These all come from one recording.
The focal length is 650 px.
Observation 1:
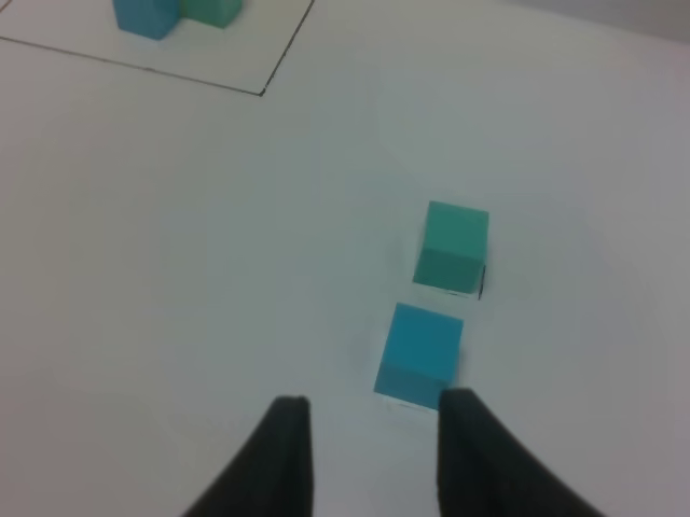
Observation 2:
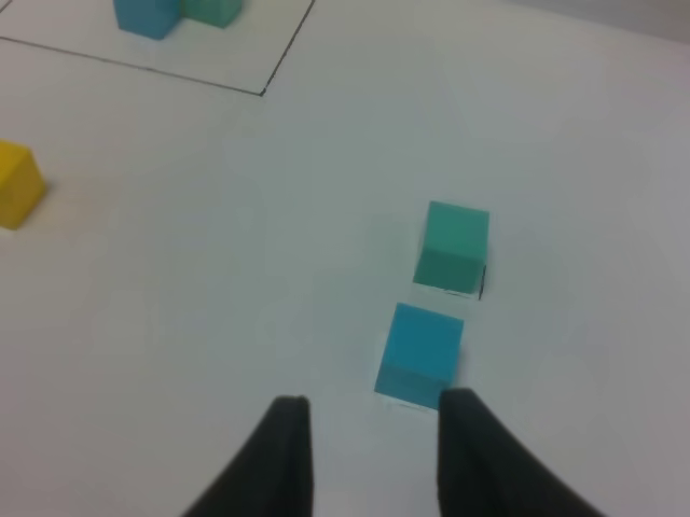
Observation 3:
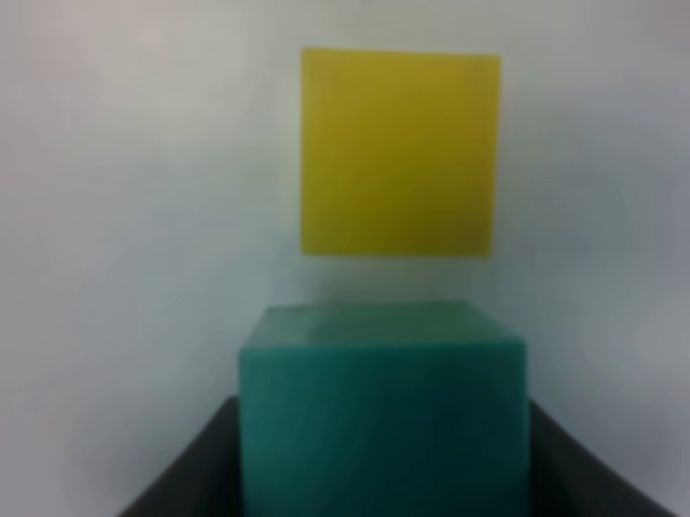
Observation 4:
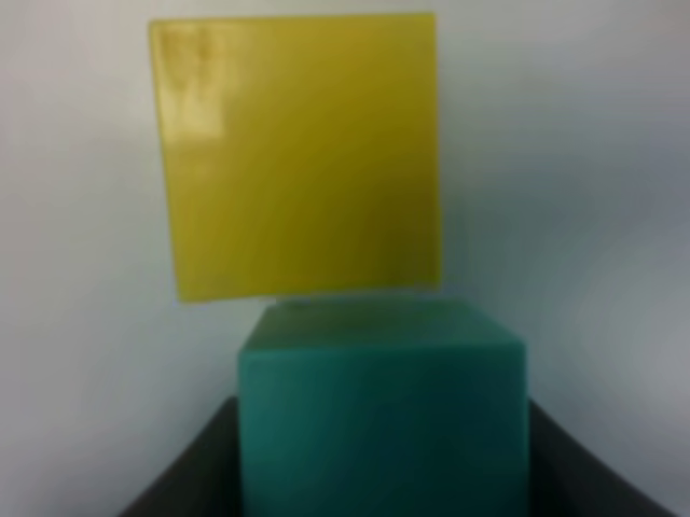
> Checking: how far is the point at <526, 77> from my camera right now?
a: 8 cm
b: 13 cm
b: 13 cm
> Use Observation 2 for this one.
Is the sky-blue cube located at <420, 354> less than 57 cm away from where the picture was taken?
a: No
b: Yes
b: Yes
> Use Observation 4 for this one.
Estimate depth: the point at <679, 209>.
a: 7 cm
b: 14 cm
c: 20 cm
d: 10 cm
b: 14 cm
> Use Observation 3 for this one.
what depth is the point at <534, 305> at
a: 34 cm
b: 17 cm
b: 17 cm
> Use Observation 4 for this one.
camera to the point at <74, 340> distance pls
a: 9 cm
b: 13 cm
b: 13 cm
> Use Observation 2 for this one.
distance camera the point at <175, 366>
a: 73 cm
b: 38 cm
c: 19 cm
b: 38 cm
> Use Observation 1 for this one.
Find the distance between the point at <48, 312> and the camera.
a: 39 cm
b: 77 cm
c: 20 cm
a: 39 cm
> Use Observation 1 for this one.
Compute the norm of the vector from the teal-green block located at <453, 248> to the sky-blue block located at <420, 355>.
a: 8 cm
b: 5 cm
a: 8 cm
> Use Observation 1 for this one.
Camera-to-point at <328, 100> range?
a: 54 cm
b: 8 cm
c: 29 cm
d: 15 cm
a: 54 cm
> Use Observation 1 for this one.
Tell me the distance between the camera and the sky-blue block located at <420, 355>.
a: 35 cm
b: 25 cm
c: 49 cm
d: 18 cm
a: 35 cm
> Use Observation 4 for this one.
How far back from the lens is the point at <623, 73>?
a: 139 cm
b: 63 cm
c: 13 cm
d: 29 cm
c: 13 cm
